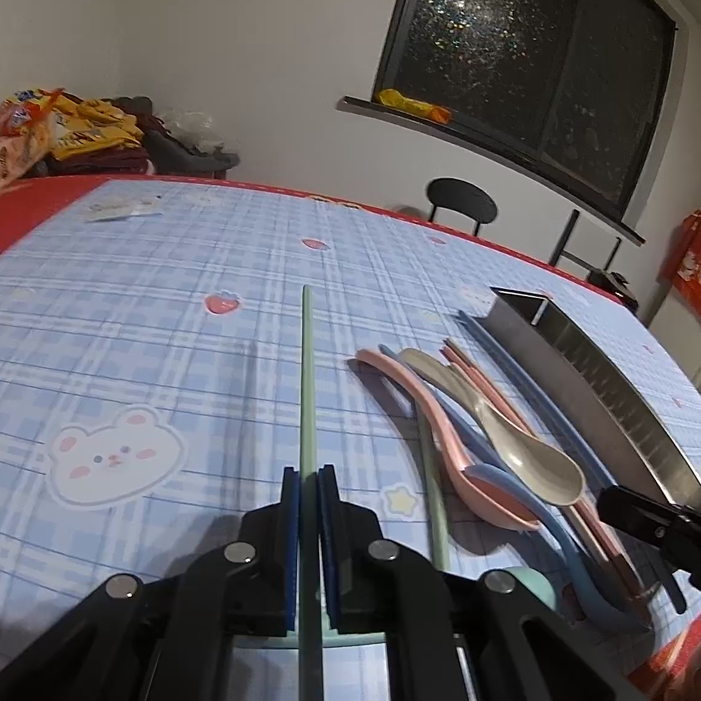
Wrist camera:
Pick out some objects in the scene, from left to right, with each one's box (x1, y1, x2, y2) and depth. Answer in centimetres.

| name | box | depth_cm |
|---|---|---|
| pink spoon | [356, 349, 540, 532] | 15.2 |
| yellow snack bag | [376, 89, 452, 124] | 93.7 |
| beige spoon | [401, 348, 584, 506] | 18.1 |
| black chair | [426, 178, 498, 236] | 100.1 |

